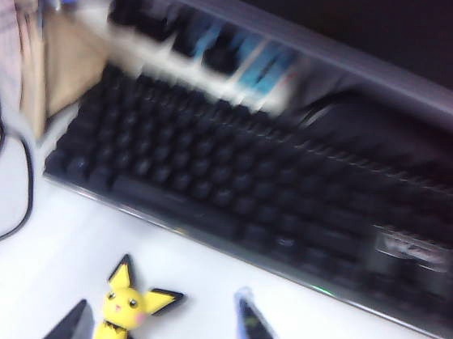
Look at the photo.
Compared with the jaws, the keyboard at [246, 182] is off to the right.
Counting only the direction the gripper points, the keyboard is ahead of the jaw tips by 0.197 metres.
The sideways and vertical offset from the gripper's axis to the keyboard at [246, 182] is 0.046 metres right and 0.099 metres down.
